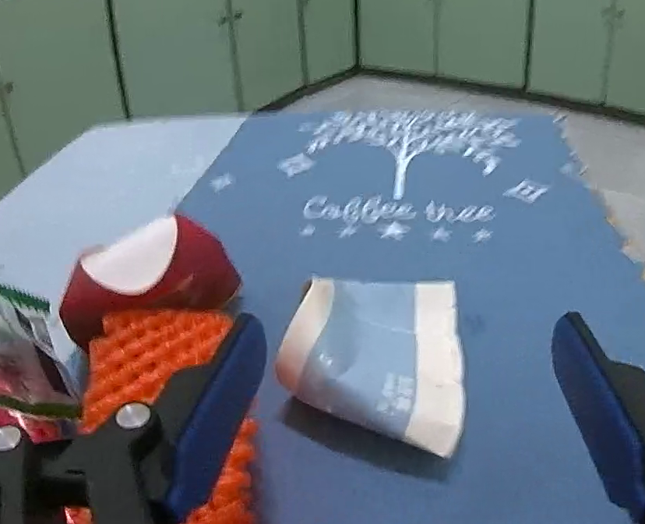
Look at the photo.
Is the surface at x=57, y=183 at a shallower depth than the surface at x=401, y=370? (yes/no)
Answer: No
Give me the depth of the surface at x=189, y=0. Roughly is fine.
Answer: Its depth is about 151 centimeters.
Measure the surface at x=57, y=183 to the surface at x=427, y=171, straight line. Roughly is fine.
Answer: Close to 36 centimeters.
What's the distance to the surface at x=427, y=171 from the camera position? Roughly is fine.
Answer: Somewhere near 37 centimeters.
How far apart are the surface at x=446, y=66 and the surface at x=189, y=0 in real space, point to point? Roughly is fine.
Answer: The distance is about 126 centimeters.
Distance from camera to the surface at x=446, y=66 minus distance to the surface at x=418, y=441: what is it? Roughly is fine.
Answer: 196 centimeters more distance.
